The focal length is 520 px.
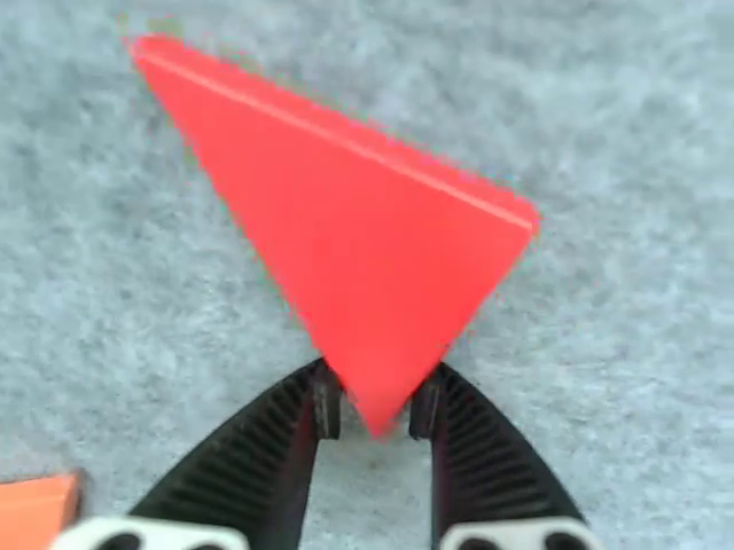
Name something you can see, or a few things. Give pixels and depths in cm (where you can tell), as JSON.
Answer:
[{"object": "red triangle", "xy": [344, 241]}, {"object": "orange parallelogram", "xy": [33, 511], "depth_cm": 14.6}]

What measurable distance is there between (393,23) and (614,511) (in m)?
0.128

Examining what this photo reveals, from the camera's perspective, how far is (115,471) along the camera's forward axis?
0.477ft

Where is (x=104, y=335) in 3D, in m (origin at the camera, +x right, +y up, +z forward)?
(-0.061, -0.013, 0.115)

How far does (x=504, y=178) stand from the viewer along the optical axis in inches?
3.37

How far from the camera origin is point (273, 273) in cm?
9.8

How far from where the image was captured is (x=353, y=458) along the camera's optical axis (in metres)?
0.132

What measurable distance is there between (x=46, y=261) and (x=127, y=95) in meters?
0.043

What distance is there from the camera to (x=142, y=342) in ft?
0.378

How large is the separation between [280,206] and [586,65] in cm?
5.1

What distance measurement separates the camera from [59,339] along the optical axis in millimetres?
118

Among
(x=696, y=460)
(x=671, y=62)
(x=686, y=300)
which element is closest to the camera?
(x=671, y=62)

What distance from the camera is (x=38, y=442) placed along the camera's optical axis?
0.142 meters

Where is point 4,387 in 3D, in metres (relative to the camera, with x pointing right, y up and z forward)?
(-0.094, -0.028, 0.130)

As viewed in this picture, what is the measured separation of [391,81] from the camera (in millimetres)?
79

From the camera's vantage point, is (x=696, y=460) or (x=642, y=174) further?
(x=696, y=460)

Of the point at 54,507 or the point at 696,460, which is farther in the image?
the point at 54,507

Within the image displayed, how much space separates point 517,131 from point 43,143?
3.17 inches
